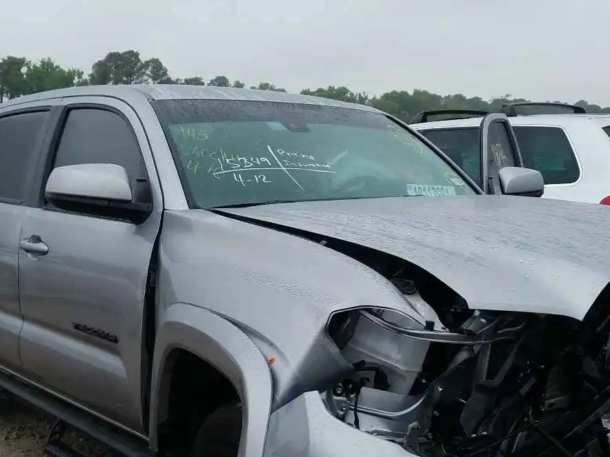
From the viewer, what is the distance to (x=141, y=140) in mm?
3180

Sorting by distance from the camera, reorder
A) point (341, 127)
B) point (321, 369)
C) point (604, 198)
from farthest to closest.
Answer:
point (604, 198)
point (341, 127)
point (321, 369)

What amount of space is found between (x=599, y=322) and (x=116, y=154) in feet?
6.52

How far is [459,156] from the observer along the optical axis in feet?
23.8

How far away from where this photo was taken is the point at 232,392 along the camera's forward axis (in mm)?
2579

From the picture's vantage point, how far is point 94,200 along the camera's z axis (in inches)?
116

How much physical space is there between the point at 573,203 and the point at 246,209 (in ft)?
4.30

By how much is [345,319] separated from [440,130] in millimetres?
5537

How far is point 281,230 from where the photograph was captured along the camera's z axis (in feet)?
8.35

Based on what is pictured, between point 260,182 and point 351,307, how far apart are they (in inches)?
46.3

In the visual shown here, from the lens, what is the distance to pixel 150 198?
295cm

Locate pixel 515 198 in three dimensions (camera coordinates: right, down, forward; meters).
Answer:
(0.90, -0.13, 3.54)

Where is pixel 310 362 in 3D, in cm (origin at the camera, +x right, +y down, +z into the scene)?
(1, 34, 205)

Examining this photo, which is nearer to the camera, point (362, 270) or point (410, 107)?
point (362, 270)

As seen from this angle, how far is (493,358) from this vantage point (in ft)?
7.16

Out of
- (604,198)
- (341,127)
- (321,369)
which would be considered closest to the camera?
(321,369)

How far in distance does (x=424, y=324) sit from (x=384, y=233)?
1.41ft

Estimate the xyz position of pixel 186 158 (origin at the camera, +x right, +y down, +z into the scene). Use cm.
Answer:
(-44, -26, 311)

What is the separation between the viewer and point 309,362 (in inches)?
80.9

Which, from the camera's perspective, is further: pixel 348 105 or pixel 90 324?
pixel 348 105

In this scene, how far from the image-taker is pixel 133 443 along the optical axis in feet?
9.87

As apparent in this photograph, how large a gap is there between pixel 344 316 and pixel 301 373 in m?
0.20

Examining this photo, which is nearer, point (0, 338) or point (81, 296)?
point (81, 296)
